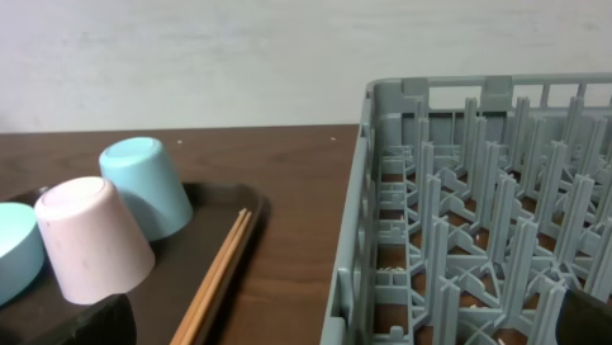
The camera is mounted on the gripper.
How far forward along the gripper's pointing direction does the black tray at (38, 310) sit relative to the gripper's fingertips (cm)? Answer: 17.9 centimetres
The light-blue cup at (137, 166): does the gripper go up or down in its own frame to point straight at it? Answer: Down
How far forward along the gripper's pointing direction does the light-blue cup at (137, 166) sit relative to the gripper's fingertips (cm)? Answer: 26.4 centimetres
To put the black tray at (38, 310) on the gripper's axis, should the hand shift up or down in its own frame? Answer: Down
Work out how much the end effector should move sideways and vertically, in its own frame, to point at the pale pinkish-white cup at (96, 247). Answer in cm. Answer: Left 19.5 centimetres, down 10.9 centimetres
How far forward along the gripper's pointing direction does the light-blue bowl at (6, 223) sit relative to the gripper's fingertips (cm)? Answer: 25.5 centimetres
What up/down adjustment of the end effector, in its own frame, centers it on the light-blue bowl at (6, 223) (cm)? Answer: Down 12.7 centimetres
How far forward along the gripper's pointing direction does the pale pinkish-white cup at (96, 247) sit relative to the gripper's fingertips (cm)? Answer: 19.0 centimetres
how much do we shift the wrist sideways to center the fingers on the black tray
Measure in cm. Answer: Left 24.9 centimetres
